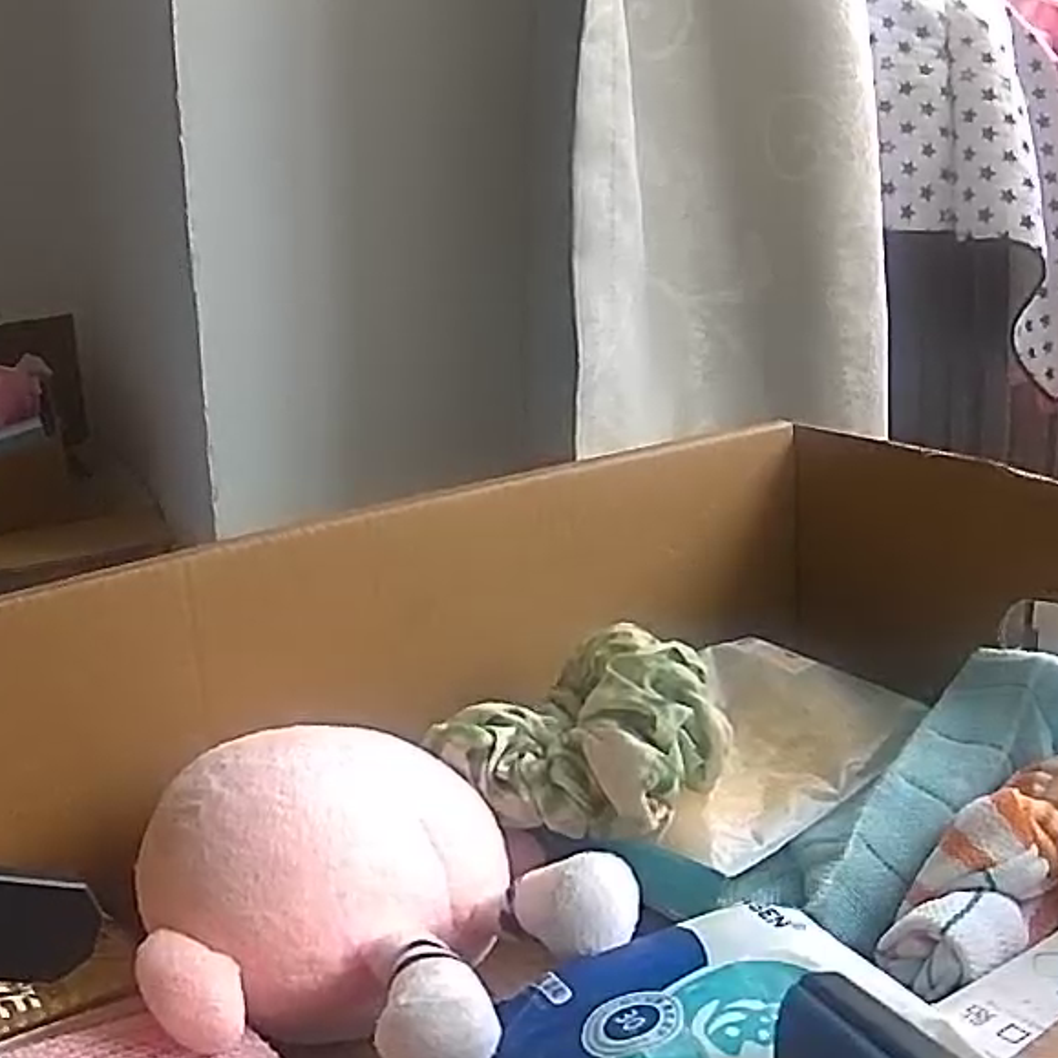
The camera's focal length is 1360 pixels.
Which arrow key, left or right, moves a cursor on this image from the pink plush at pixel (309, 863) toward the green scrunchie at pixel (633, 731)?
Right

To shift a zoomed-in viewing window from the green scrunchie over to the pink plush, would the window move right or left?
Left

